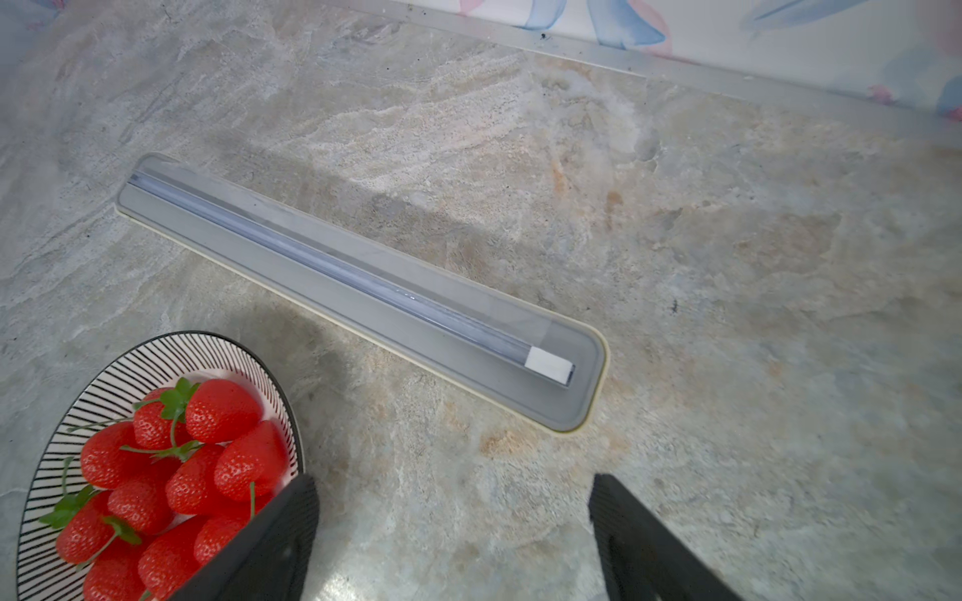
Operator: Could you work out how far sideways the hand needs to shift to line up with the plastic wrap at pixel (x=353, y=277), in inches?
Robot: 2.5 inches to the left
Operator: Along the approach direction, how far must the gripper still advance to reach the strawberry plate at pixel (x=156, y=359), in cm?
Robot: 13.7 centimetres
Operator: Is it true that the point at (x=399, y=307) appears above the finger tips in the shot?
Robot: yes
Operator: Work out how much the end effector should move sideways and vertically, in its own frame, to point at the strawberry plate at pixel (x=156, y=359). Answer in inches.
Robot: 8.8 inches to the left and 2.3 inches down
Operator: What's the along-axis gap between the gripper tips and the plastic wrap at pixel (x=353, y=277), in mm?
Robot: 119 millimetres
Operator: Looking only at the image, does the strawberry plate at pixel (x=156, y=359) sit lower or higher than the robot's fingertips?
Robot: higher
